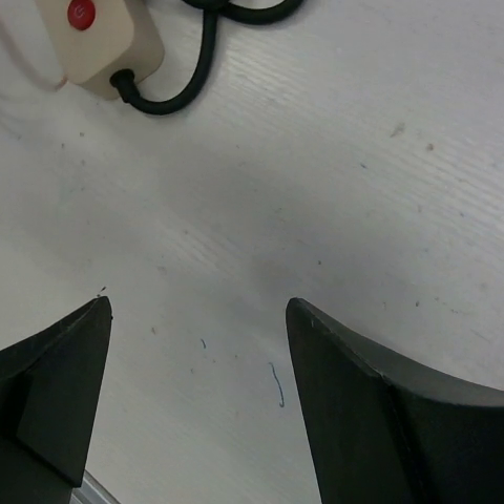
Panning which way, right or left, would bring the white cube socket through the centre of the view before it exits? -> left
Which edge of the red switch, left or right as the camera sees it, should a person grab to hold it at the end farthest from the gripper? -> left
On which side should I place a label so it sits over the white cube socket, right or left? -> left
